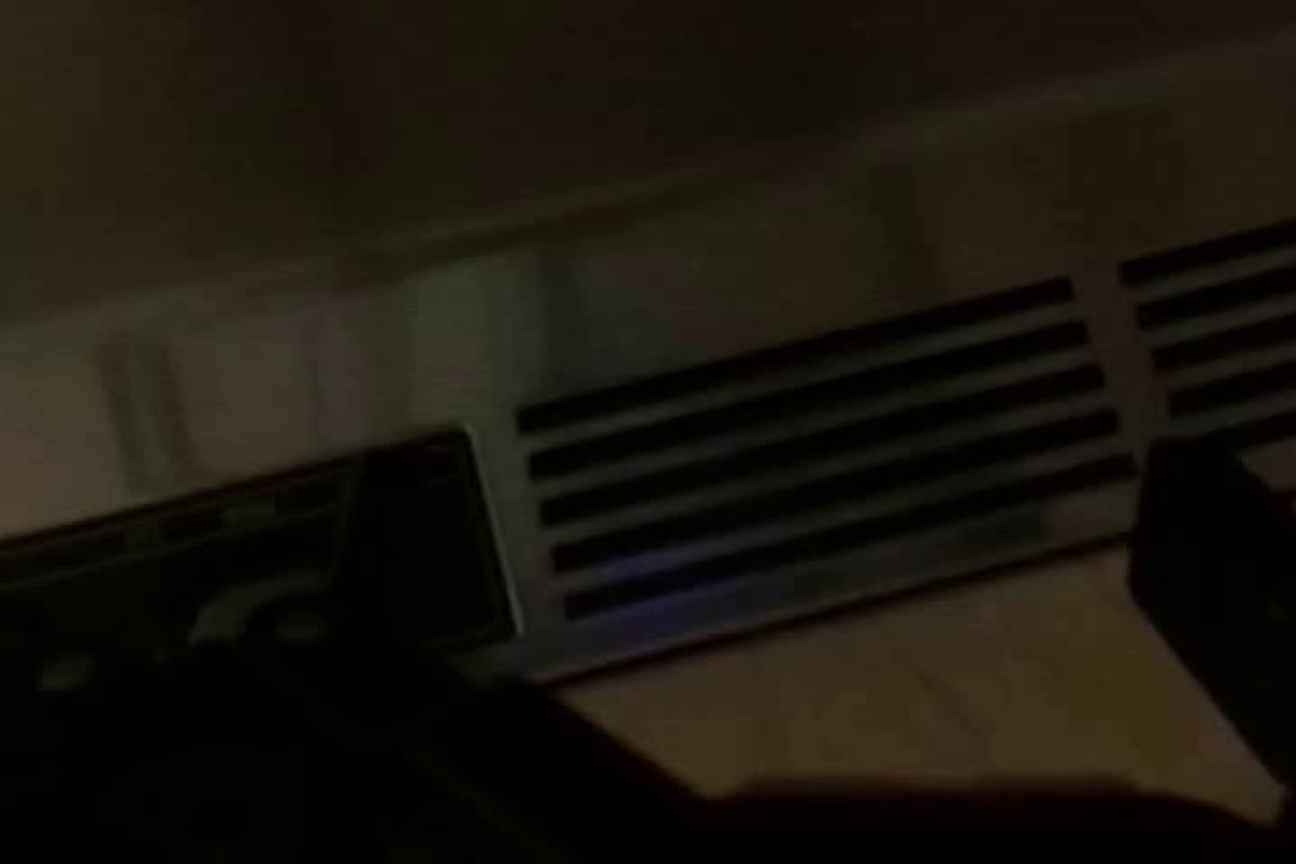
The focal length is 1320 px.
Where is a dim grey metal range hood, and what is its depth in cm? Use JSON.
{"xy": [811, 374], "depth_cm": 18.6}
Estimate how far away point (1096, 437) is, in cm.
18.5
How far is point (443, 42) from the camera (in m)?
0.15
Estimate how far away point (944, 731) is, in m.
0.18
